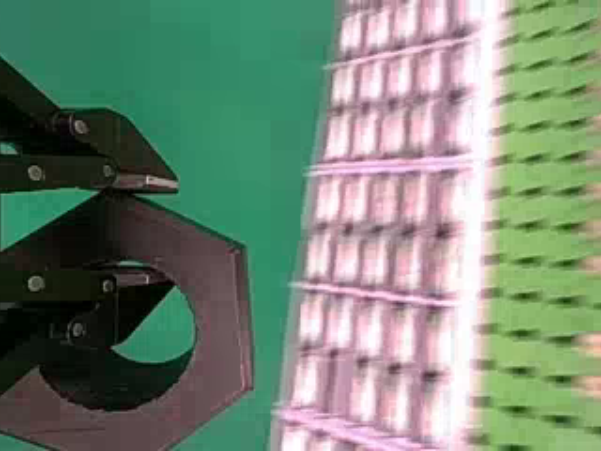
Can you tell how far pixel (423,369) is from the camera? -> 44 centimeters
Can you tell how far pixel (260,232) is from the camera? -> 51 centimeters
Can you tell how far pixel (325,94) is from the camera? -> 60 centimeters
